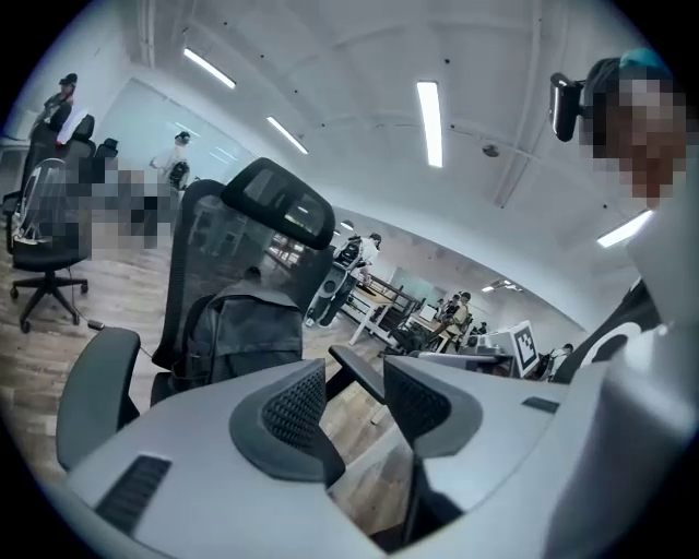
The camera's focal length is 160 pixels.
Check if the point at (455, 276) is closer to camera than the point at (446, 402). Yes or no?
no

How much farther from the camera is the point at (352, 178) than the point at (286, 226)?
approx. 132.2 in

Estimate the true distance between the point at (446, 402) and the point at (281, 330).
approx. 15.2 in

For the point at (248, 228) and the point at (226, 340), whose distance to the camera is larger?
the point at (248, 228)

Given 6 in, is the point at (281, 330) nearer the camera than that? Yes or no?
no

